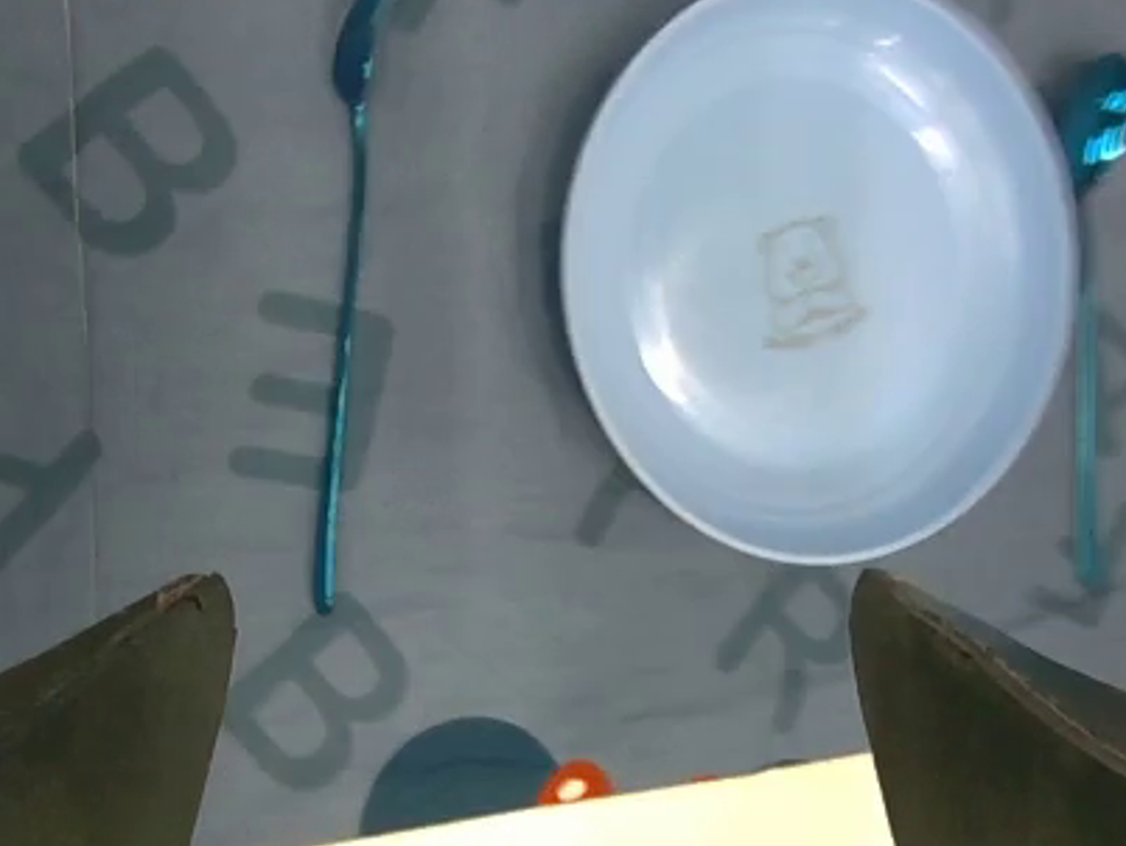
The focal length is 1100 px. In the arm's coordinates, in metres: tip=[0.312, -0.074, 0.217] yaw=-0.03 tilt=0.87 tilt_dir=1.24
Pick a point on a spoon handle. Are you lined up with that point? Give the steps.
Spoon handle: pixel (357, 133)
Where the gripper would land if lowered straight down: (331, 486)
Gap right in the picture ~ 0.009 m
Gap up in the picture ~ 0.108 m
Picture right, in the arm's axes = (cos(yaw), sin(yaw)) = (cos(-0.03), sin(-0.03)) = (1.000, -0.030)
Picture up, in the arm's axes = (-sin(yaw), cos(yaw)) = (0.030, 1.000)
Move = gap right * picture right + gap up * picture up = 0.009 * (1.000, -0.030) + 0.108 * (0.030, 1.000) = (0.012, 0.108) m
Goal = tip + move = (0.312, -0.074) + (0.012, 0.108) = (0.324, 0.034) m
Length of the move = sqrt(0.012**2 + 0.108**2) = 0.109 m
Lined up (within 0.02 m)? 0.109 >= 0.02, so no
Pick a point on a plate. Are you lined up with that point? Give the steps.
Plate: pixel (816, 259)
Where the gripper would land if lowered straight down: (331, 486)
Gap right in the picture ~ 0.172 m
Gap up in the picture ~ 0.075 m
Picture right, in the arm's axes = (cos(yaw), sin(yaw)) = (cos(-0.03), sin(-0.03)) = (1.000, -0.030)
Picture up, in the arm's axes = (-sin(yaw), cos(yaw)) = (0.030, 1.000)
Move = gap right * picture right + gap up * picture up = 0.172 * (1.000, -0.030) + 0.075 * (0.030, 1.000) = (0.174, 0.070) m
Goal = tip + move = (0.312, -0.074) + (0.174, 0.070) = (0.486, -0.004) m
Length of the move = sqrt(0.174**2 + 0.070**2) = 0.188 m
Lined up (within 0.02 m)? 0.188 >= 0.02, so no
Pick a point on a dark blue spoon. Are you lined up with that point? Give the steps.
Dark blue spoon: pixel (1096, 113)
Where the gripper would land if lowered straight down: (331, 486)
Gap right in the picture ~ 0.283 m
Gap up in the picture ~ 0.132 m
Picture right, in the arm's axes = (cos(yaw), sin(yaw)) = (cos(-0.03), sin(-0.03)) = (1.000, -0.030)
Picture up, in the arm's axes = (-sin(yaw), cos(yaw)) = (0.030, 1.000)
Move = gap right * picture right + gap up * picture up = 0.283 * (1.000, -0.030) + 0.132 * (0.030, 1.000) = (0.287, 0.124) m
Goal = tip + move = (0.312, -0.074) + (0.287, 0.124) = (0.599, 0.050) m
Length of the move = sqrt(0.287**2 + 0.124**2) = 0.313 m
Lined up (within 0.02 m)? 0.313 >= 0.02, so no
